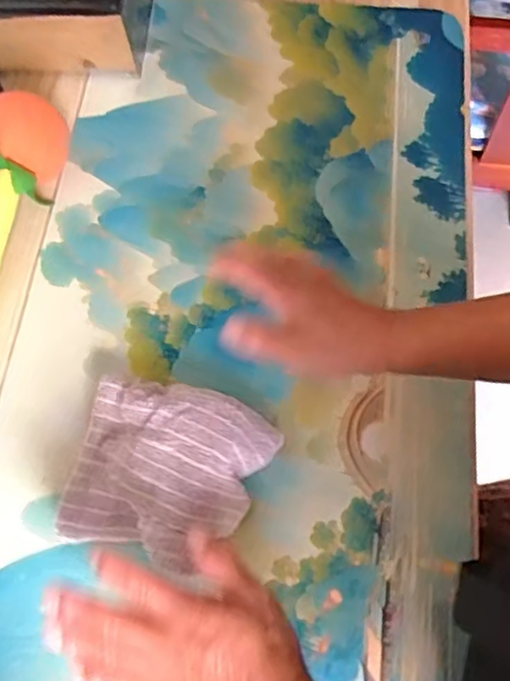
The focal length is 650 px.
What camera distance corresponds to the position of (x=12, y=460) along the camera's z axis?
0.55 metres

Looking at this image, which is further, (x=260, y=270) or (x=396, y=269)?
(x=396, y=269)

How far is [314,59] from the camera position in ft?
2.21

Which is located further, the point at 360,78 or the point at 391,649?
the point at 360,78

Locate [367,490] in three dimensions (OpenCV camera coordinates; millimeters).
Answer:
(88, 117, 521)

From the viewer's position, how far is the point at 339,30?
2.241 feet

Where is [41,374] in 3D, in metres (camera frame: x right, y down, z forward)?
(-0.186, 0.029, 0.568)

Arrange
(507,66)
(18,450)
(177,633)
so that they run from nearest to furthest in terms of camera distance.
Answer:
(177,633), (18,450), (507,66)

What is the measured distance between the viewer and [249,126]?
647 mm

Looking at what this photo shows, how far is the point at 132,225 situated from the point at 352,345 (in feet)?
0.92

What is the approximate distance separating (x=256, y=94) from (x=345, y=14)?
145 millimetres

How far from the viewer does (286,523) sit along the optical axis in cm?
51.3

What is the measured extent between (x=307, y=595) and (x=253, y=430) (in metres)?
0.13

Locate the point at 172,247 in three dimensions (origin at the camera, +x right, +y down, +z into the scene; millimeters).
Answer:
(-78, -88, 604)

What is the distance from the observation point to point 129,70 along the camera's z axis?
2.187 ft

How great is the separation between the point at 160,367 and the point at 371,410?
0.595ft

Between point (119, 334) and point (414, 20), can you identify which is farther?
point (414, 20)

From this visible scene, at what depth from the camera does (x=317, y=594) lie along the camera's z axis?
0.50 metres

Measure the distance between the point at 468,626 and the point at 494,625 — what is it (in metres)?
0.02

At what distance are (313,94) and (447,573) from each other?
0.46 meters

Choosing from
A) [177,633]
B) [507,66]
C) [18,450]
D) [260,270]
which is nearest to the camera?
[177,633]

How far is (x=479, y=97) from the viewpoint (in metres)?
1.16

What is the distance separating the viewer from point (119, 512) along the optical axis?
0.50 m
